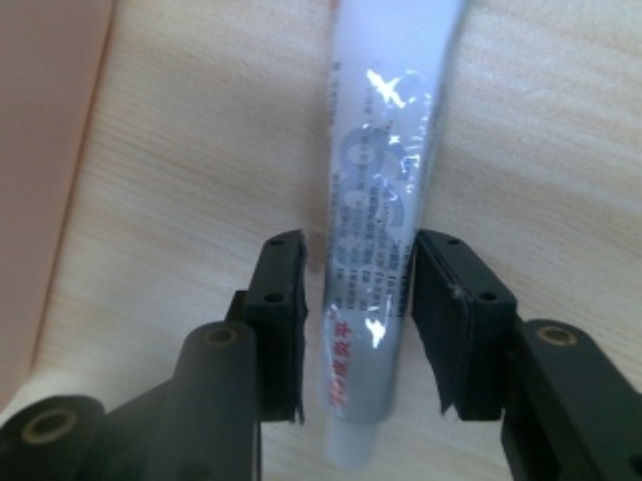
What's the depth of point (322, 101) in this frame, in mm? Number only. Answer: 108
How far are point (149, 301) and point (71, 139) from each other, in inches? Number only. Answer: 2.0
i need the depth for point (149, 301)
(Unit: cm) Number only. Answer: 13.0
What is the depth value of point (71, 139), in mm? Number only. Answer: 110
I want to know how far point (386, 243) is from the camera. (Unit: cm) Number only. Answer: 9.0
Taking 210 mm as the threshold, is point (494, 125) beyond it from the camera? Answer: No.
